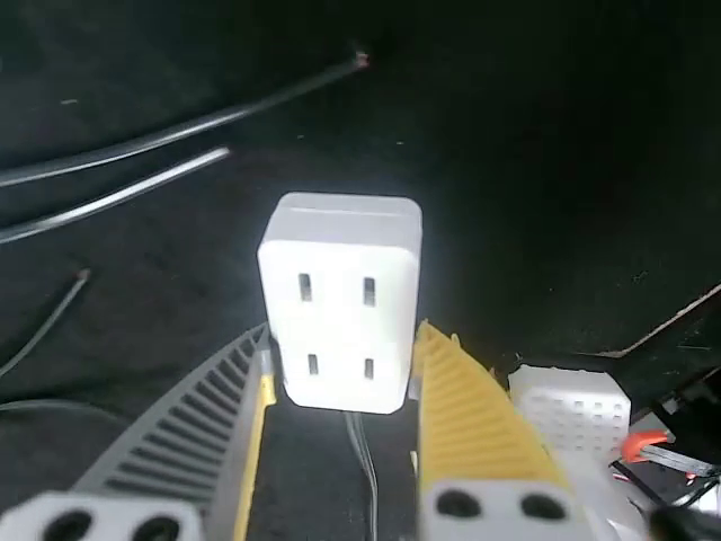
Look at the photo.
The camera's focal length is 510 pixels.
### how far between pixel (180, 374) and pixel (587, 193)
Use inches. A rough figure will do. Format: JSON
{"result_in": 7}

### camera to pixel (550, 273) distance pls
Use inches. A rough figure will do. Format: JSON
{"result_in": 8}

### Has pixel (97, 130) got more than 14 inches of space between it and the camera? Format: JSON
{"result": false}

### How far back from the lens is pixel (128, 306) (inches)? A rough figure will do. Format: JSON
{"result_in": 7}

### For my depth test, please say which of pixel (587, 193) and pixel (469, 380) is the farther object. Format: JSON
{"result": "pixel (587, 193)"}

### distance from camera to pixel (180, 374) (inches)? A rough figure will do. Format: JSON
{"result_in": 8}

### Tell me how far it is between pixel (550, 273) and pixel (97, 130). Use inches. A rough figure will do. Format: JSON
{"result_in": 7}

### Depth of pixel (301, 139) from the viewer (inches)? A rough figure will do. Format: JSON
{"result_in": 6}

